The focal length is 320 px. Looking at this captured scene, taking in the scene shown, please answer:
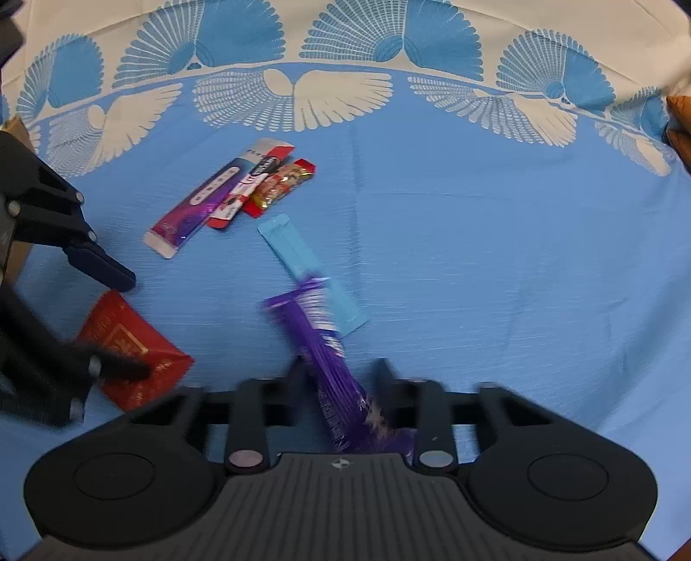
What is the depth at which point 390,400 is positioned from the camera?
9.3 cm

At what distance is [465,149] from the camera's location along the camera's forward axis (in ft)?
0.946

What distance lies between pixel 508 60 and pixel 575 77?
0.151 m

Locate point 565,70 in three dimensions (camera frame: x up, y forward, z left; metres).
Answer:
(0.382, 0.361, -0.392)

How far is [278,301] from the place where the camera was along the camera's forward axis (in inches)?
7.08

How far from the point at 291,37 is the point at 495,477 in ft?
1.651

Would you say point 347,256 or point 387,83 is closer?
point 347,256

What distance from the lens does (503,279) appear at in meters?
0.199

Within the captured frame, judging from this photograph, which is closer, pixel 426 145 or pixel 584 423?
pixel 584 423

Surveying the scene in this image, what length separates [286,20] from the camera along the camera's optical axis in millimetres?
334

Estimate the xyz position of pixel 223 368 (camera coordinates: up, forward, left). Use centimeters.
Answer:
(-4.4, 16.8, 6.6)

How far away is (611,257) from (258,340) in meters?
0.292

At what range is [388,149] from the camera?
0.931ft

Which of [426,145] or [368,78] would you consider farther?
[368,78]

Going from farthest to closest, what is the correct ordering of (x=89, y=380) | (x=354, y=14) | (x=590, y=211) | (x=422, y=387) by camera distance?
(x=354, y=14)
(x=590, y=211)
(x=89, y=380)
(x=422, y=387)

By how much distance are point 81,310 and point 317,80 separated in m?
0.379

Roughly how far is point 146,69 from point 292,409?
523 mm

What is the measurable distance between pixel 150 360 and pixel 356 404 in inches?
4.93

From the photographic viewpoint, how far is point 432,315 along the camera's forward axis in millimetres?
186

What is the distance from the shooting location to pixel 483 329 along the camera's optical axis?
0.587 ft

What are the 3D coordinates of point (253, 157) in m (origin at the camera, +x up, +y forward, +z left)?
(0.121, 0.272, 0.081)

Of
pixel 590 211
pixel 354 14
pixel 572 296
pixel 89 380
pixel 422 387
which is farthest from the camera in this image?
pixel 354 14

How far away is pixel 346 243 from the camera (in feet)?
0.713
